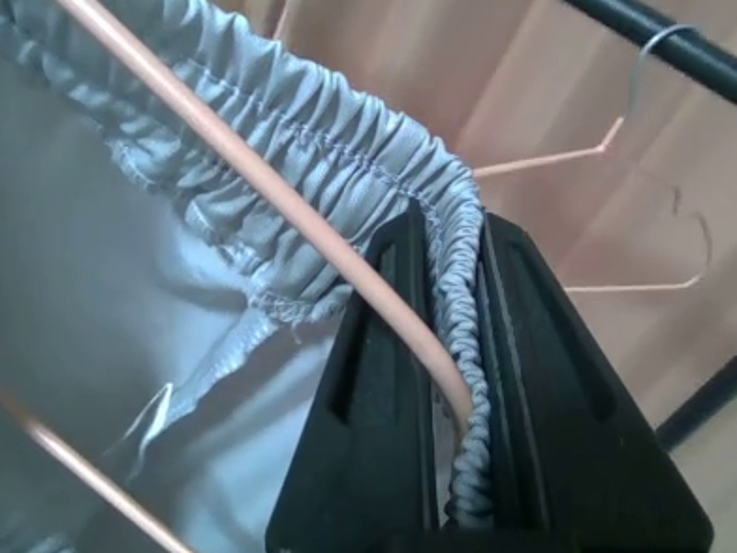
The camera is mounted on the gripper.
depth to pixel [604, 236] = 0.67 m
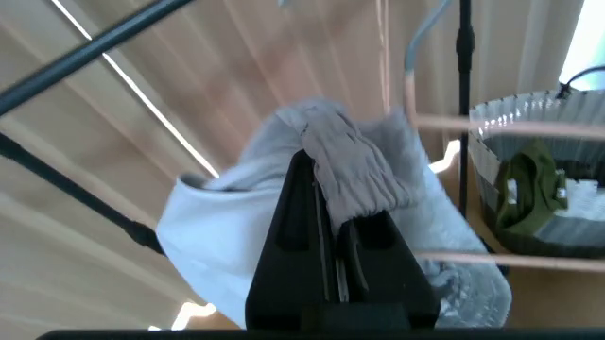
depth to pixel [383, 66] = 0.86 m
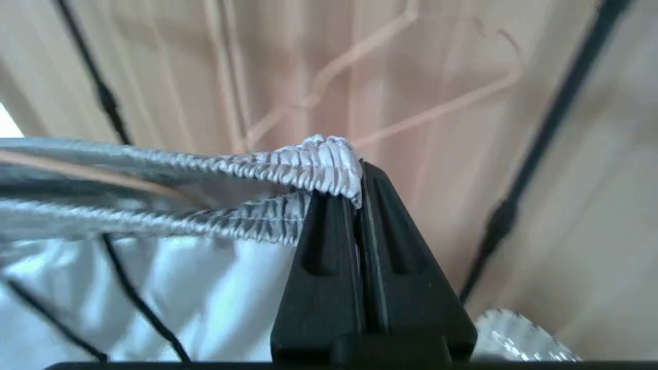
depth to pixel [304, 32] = 0.62 m
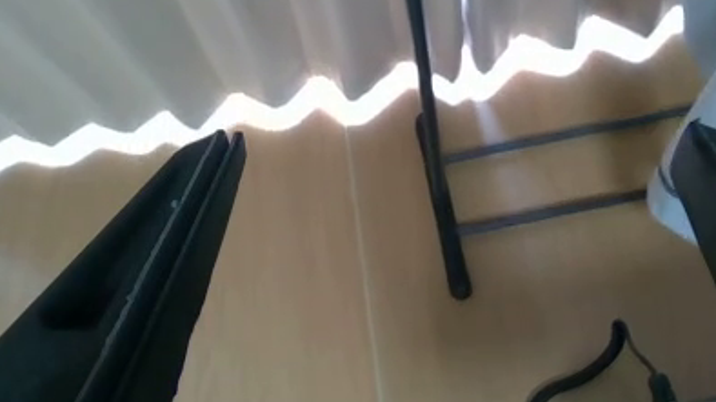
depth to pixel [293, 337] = 1.12 m
